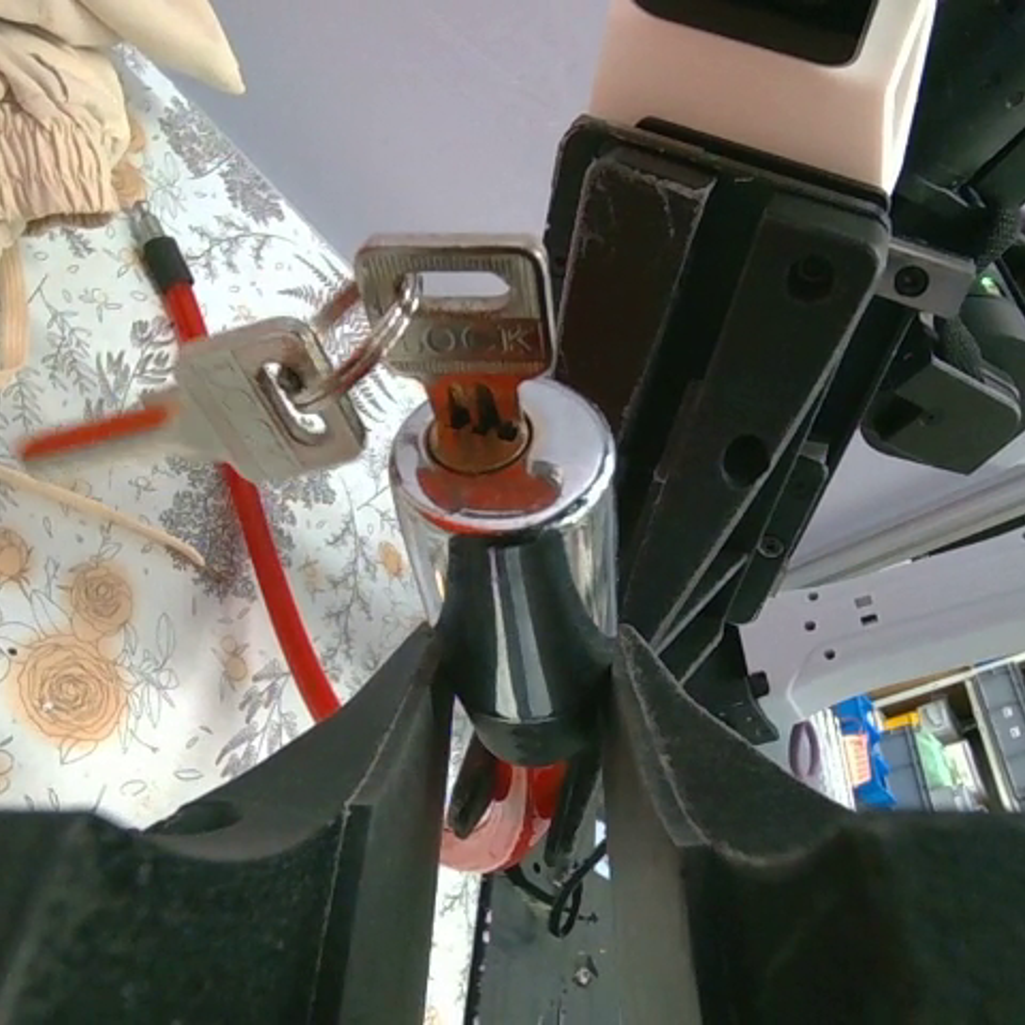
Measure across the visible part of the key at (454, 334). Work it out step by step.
Real span: about 2.7 cm
Edges: (454, 235), (454, 468)
Span in pixels = 468 - 235 = 233 px
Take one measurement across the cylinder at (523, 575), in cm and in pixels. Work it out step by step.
Real span: about 2.6 cm
Edges: (422, 600), (613, 554)
Span in pixels = sqrt((613 - 422)^2 + (600 - 554)^2) = 196 px
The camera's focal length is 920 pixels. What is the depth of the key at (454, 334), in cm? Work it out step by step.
Depth = focal length * real span / span in pixels = 920 * 2.7 / 233 = 10.7 cm
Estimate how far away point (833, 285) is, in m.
0.152
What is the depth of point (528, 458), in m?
0.110
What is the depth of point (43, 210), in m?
0.364
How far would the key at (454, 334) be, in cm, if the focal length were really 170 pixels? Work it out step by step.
Depth = focal length * real span / span in pixels = 170 * 2.7 / 233 = 2.0 cm
